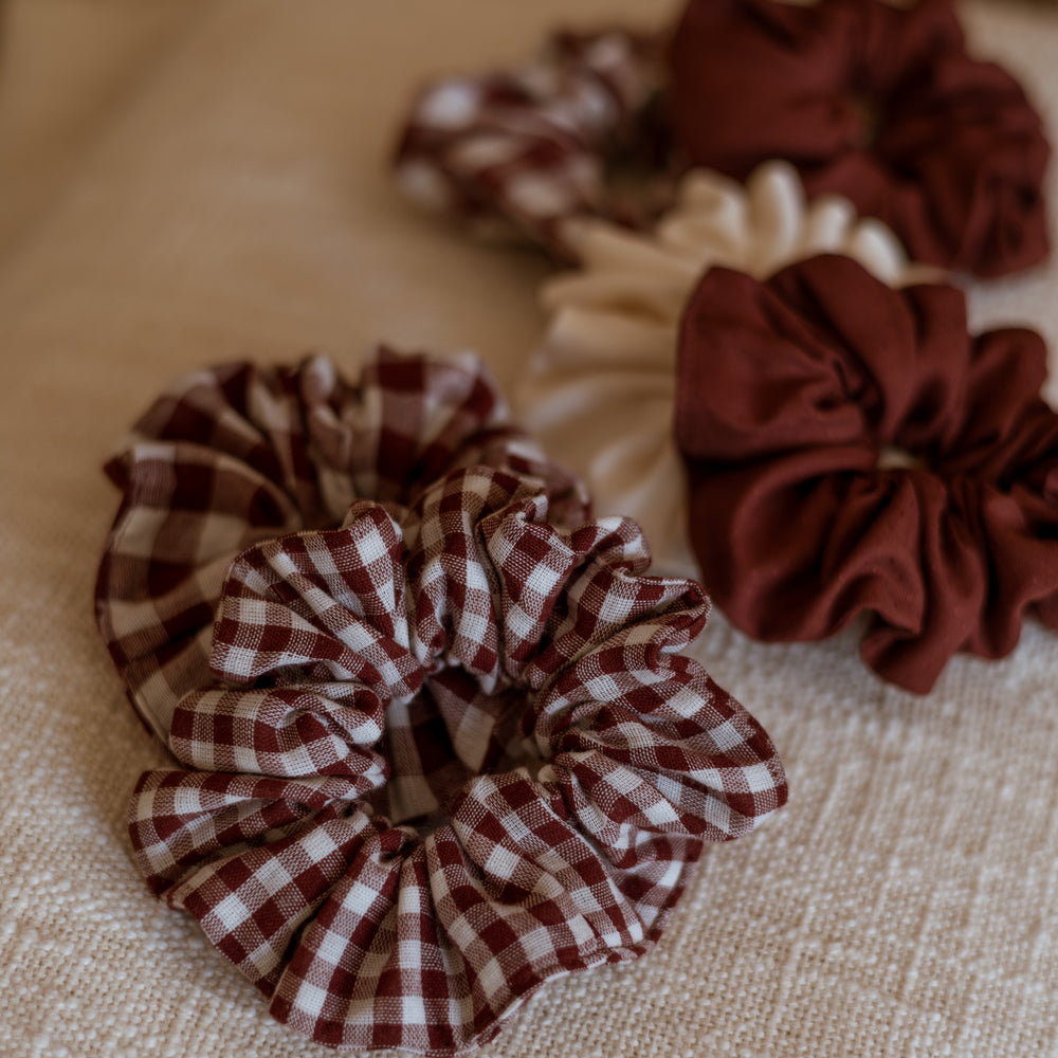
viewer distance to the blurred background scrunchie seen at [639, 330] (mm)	435
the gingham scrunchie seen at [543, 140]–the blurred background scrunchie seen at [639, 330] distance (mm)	87
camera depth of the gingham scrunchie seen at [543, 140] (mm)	493
